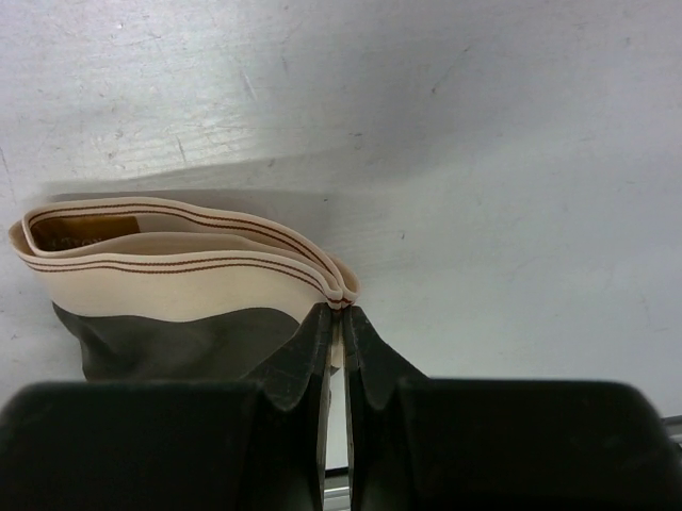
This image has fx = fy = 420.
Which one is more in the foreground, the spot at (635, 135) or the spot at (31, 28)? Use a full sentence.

Of the spot at (635, 135) and the spot at (31, 28), the lower depth value goes to the spot at (31, 28).

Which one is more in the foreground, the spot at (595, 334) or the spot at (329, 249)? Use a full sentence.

Of the spot at (595, 334) and the spot at (329, 249), the lower depth value goes to the spot at (329, 249).

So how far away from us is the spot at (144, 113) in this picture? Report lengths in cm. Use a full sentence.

The spot at (144, 113) is at a depth of 15.8 cm.

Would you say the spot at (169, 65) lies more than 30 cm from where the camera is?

No.

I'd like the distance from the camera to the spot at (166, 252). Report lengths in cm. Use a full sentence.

The spot at (166, 252) lies at roughly 16.6 cm from the camera.

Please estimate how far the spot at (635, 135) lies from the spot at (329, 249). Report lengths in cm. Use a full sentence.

A straight line from the spot at (635, 135) to the spot at (329, 249) would be 14.7 cm long.

